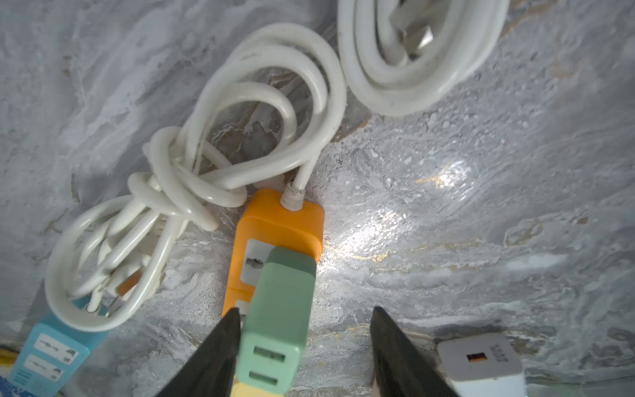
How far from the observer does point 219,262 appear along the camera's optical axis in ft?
0.568

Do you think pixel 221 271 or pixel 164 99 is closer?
pixel 164 99

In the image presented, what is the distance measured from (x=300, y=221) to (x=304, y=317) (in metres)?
0.045

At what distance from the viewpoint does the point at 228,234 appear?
0.161 metres

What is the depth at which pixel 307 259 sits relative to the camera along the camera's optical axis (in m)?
0.115

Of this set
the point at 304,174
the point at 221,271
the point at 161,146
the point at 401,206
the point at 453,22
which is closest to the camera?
the point at 453,22

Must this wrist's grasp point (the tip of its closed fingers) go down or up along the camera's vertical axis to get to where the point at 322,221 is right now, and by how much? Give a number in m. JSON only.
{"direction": "up", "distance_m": 0.036}

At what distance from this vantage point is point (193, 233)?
16.3 cm

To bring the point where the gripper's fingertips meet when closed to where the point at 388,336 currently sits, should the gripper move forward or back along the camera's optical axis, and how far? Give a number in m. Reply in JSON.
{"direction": "back", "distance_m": 0.020}

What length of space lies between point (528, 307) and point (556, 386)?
4.20 inches

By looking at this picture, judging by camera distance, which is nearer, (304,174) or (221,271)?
(304,174)

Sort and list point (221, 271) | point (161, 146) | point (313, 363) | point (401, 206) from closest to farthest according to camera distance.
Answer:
point (161, 146) → point (401, 206) → point (221, 271) → point (313, 363)

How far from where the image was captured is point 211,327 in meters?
0.207

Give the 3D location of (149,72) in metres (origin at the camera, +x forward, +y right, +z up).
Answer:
(0.119, -0.085, 0.061)

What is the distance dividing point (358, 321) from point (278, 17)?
200mm

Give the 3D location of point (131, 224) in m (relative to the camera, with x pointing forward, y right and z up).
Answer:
(0.120, -0.096, -0.015)

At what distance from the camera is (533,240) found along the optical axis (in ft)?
0.455

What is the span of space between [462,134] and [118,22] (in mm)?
185

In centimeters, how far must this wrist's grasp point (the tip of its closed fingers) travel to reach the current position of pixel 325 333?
11.9

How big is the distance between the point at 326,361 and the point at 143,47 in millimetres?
261

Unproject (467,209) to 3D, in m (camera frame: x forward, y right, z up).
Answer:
(0.135, 0.097, -0.008)

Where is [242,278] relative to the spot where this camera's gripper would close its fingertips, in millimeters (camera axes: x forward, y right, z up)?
(35, -39, 5)

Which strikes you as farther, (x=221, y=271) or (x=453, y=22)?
(x=221, y=271)

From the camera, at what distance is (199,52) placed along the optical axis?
114 millimetres

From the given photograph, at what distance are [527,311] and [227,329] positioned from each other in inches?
8.21

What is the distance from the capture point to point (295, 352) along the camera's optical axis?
0.275 feet

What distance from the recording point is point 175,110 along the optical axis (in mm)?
126
